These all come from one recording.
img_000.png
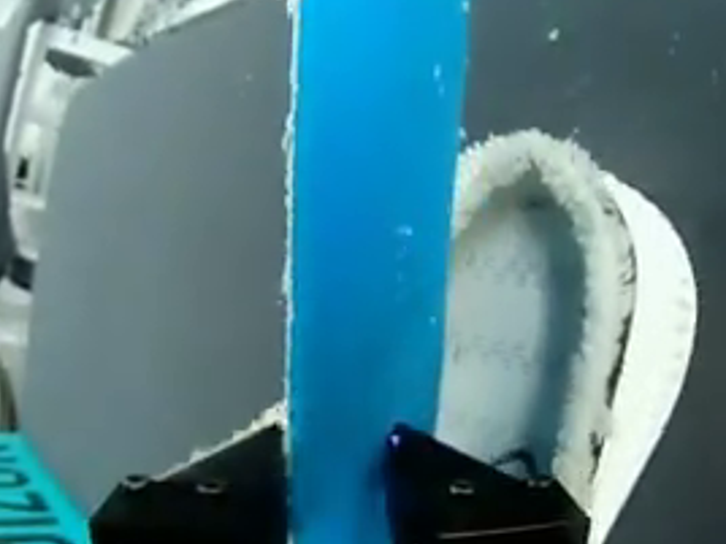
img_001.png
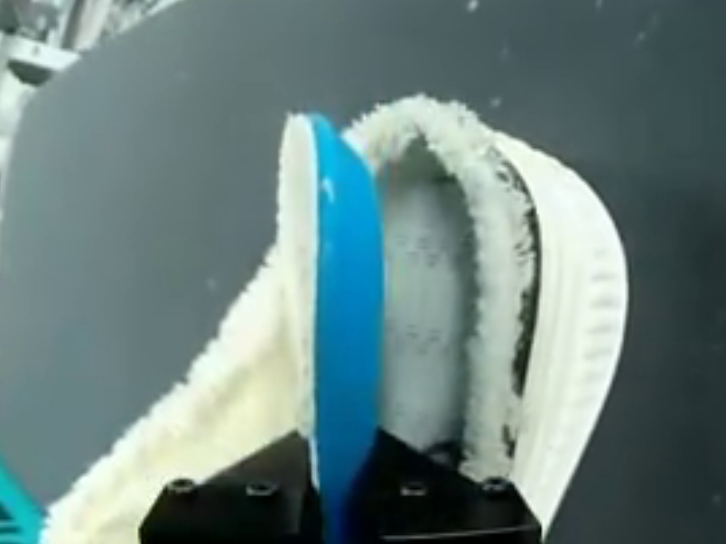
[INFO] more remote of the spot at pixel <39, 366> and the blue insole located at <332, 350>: The spot at pixel <39, 366>
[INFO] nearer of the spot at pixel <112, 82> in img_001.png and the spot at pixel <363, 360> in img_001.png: The spot at pixel <363, 360> in img_001.png
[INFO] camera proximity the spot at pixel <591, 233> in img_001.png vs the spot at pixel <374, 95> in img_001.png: The spot at pixel <591, 233> in img_001.png
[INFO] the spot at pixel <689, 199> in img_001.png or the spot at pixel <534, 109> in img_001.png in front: The spot at pixel <689, 199> in img_001.png
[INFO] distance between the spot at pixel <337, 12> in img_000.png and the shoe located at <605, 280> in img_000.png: 75 millimetres
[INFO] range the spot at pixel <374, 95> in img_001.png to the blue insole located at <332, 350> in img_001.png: 126 millimetres
